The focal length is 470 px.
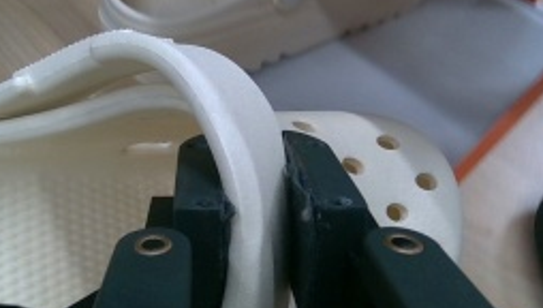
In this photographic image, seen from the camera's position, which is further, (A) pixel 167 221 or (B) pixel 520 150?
(B) pixel 520 150

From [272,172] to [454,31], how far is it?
31.1cm

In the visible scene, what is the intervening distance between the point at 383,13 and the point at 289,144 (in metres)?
0.27

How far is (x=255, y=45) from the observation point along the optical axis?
285 millimetres

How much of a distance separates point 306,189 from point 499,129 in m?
0.19

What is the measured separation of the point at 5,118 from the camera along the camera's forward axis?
141 millimetres

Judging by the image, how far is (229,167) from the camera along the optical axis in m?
0.08

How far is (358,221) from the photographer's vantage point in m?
0.08

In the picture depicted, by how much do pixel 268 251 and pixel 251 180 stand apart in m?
0.01

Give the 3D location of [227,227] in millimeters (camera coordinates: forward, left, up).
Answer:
(80, 8, -13)

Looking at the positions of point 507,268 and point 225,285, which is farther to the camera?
point 507,268

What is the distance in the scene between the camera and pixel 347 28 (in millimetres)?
333

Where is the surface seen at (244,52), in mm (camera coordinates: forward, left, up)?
(282, 17, 62)

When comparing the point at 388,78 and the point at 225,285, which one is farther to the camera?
the point at 388,78

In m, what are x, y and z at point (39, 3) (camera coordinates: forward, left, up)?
(0.321, 0.170, 0.111)

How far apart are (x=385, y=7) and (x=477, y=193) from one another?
144 mm

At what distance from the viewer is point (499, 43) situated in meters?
0.35

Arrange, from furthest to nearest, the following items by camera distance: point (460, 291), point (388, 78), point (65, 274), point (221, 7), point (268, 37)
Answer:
point (388, 78) > point (268, 37) > point (221, 7) > point (65, 274) > point (460, 291)

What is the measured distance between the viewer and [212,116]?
3.47 inches

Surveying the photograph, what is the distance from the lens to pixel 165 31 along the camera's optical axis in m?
0.24

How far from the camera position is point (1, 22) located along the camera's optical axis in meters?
0.30

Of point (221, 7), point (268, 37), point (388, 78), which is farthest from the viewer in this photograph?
point (388, 78)
